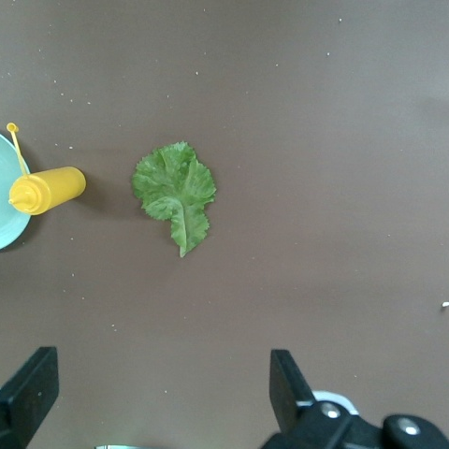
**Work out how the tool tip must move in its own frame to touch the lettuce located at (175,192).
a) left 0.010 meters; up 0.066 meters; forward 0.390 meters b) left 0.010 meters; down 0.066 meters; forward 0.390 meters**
a)

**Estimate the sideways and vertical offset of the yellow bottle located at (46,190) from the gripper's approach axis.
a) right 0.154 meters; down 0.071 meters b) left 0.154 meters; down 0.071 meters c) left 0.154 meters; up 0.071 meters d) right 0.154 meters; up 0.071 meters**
c)

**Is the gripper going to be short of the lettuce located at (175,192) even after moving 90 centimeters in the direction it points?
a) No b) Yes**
a)

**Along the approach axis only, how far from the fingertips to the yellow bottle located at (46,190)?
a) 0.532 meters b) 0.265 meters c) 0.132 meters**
b)

